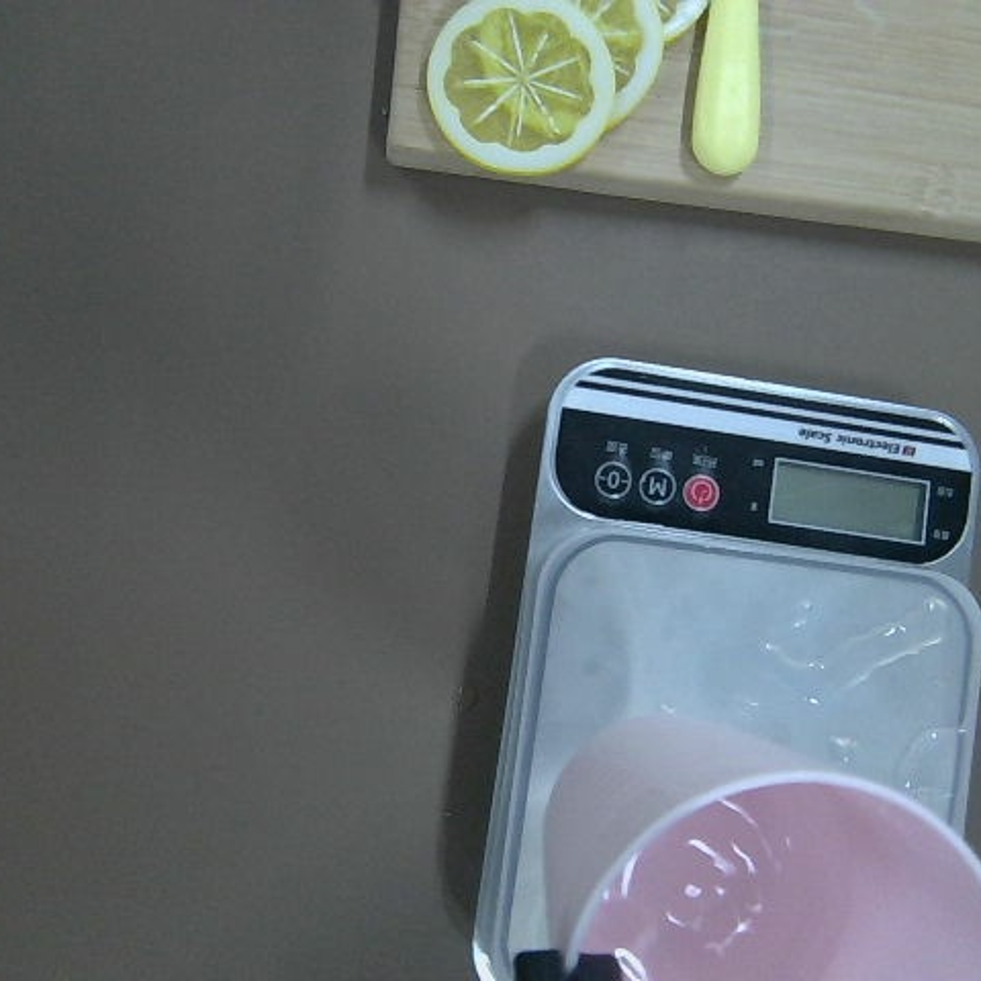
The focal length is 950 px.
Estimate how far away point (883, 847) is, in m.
0.218
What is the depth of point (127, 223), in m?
0.306
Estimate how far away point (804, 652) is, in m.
0.290
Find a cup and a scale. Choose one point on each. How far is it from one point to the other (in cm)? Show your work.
Cup: pixel (812, 838), depth ≈ 22.7 cm
Scale: pixel (753, 546), depth ≈ 29.2 cm
Gap across the image ≈ 6.7 cm
Depth gap = 29.2 − 22.7 = 6.5 cm
Straight-line distance = √(gap across the image² + depth gap²) = √(6.7² + 6.5²) = 9.3 cm
